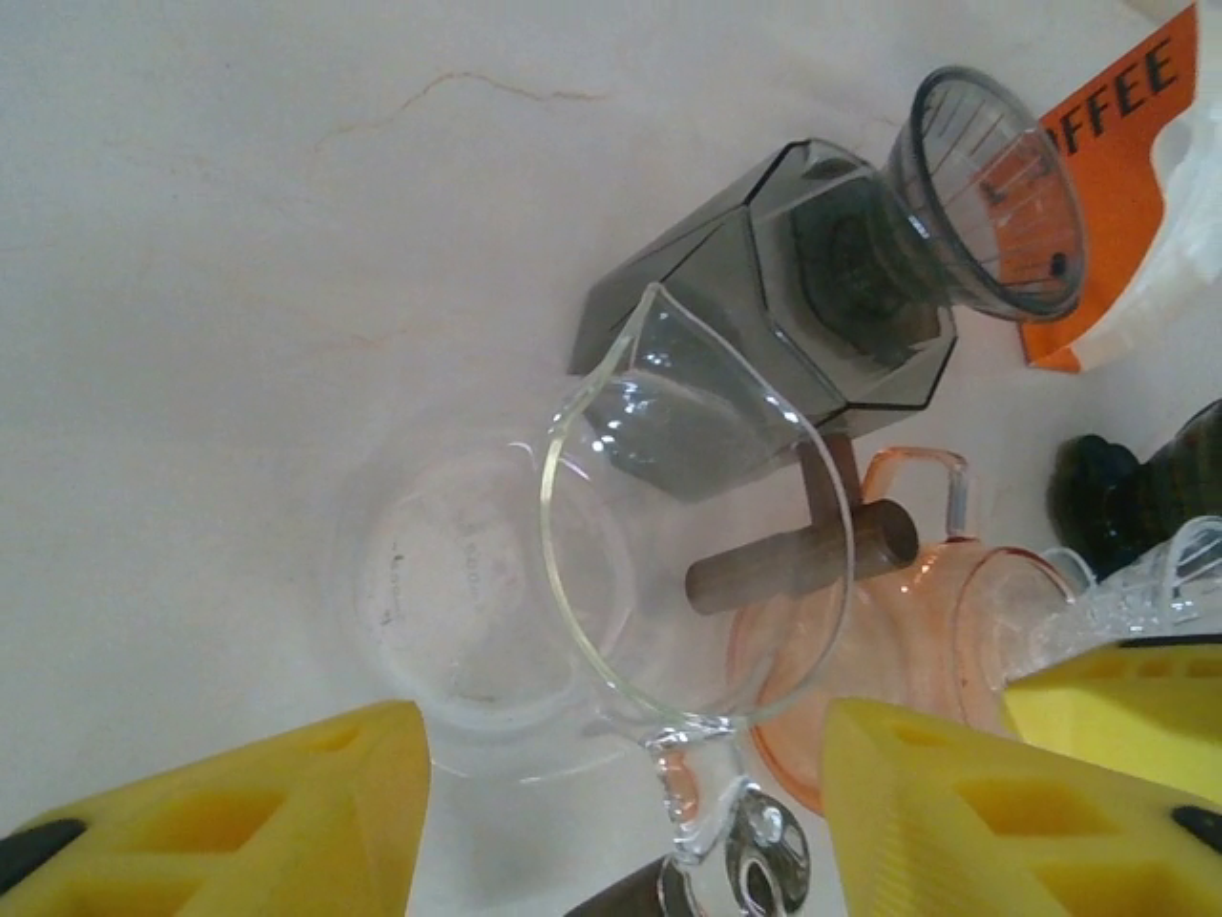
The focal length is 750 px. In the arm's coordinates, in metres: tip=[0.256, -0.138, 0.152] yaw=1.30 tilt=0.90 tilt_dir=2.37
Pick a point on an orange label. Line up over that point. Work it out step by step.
Orange label: at (1104, 128)
Where the gripper would land: (365, 716)
Gap right in the picture ~ 0.319 m
Gap up in the picture ~ 0.274 m
Picture right, in the arm's axes = (cos(yaw), sin(yaw)) = (cos(1.30), sin(1.30)) = (0.267, 0.964)
Picture up, in the arm's axes = (-sin(yaw), cos(yaw)) = (-0.964, 0.267)
Move = gap right * picture right + gap up * picture up = 0.319 * (0.267, 0.964) + 0.274 * (-0.964, 0.267) = (-0.179, 0.381) m
New position = tip + move = (0.256, -0.138) + (-0.179, 0.381) = (0.077, 0.243) m
Length of the move = sqrt((-0.179)**2 + 0.381**2) = 0.421 m
Lined up to begin with (within 0.02 m)? 0.421 >= 0.02, so no
